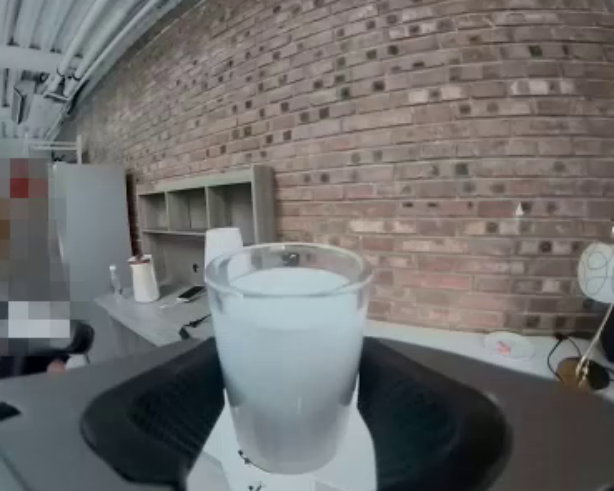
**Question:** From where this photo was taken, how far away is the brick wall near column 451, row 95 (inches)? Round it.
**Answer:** 25 inches from the camera.

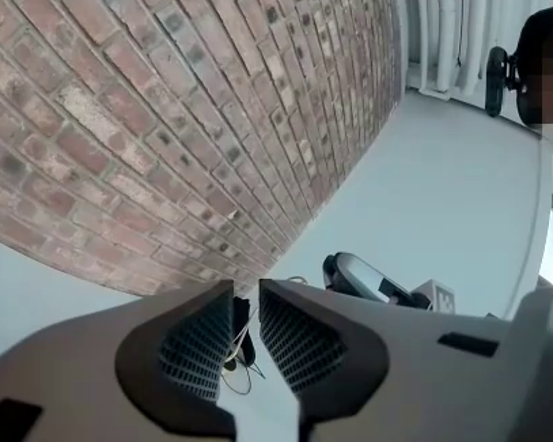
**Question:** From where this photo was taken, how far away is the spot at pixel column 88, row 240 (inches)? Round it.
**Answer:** 14 inches from the camera.

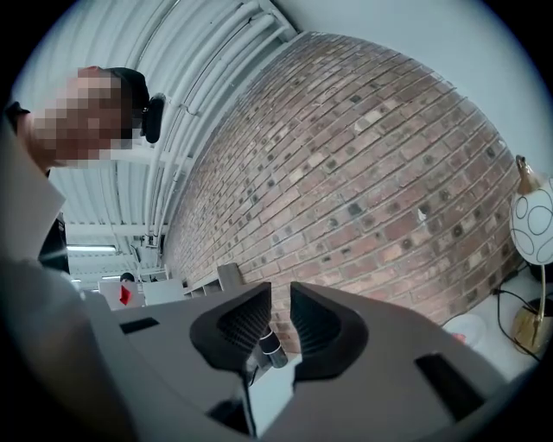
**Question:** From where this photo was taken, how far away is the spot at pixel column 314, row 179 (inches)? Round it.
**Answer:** 19 inches from the camera.

